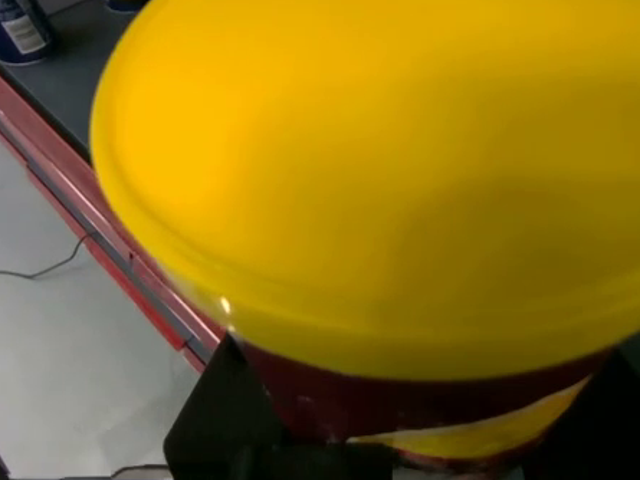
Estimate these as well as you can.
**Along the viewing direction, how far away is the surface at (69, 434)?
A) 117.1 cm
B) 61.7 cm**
A

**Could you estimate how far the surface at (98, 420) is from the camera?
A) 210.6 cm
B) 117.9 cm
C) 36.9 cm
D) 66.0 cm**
B

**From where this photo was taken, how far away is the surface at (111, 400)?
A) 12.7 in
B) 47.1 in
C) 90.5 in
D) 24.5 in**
B

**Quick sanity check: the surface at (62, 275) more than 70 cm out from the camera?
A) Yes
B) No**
A

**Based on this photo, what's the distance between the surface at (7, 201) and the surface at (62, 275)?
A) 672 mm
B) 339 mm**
B

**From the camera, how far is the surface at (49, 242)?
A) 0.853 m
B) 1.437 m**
B

